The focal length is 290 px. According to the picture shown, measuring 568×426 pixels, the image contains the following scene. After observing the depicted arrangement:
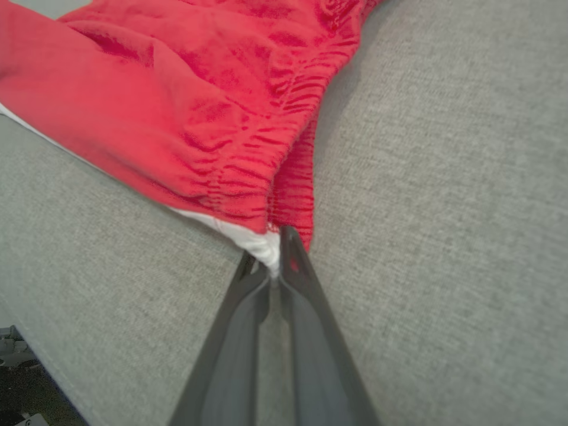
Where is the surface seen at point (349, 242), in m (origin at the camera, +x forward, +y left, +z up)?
(0.098, -0.021, -0.010)

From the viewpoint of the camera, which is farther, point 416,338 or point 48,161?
point 48,161

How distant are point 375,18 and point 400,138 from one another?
0.246ft

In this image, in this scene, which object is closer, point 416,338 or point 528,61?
point 416,338

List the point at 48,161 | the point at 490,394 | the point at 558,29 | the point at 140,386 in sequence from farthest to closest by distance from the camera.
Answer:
1. the point at 48,161
2. the point at 558,29
3. the point at 140,386
4. the point at 490,394

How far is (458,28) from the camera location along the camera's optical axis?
12.8 cm

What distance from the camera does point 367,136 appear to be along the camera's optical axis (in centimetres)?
11.3

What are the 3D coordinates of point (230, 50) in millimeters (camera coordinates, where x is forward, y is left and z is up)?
(132, 25, 75)

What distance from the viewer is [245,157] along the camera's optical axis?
0.356 feet

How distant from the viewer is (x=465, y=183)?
0.098 meters

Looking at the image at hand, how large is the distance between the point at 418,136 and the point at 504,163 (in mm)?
28

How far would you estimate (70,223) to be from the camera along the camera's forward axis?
0.431 feet

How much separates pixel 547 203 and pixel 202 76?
0.139 meters

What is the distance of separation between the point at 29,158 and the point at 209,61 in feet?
0.409

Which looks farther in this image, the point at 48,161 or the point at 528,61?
the point at 48,161

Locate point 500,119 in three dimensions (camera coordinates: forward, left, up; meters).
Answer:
(0.105, -0.075, 0.033)

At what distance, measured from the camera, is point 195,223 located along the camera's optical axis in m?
0.113

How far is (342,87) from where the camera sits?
0.126 meters

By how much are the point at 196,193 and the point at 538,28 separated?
0.154m

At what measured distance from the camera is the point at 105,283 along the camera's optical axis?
0.115 m

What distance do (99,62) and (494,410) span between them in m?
0.226

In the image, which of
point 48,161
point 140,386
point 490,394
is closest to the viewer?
point 490,394

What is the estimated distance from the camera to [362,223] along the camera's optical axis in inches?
3.91
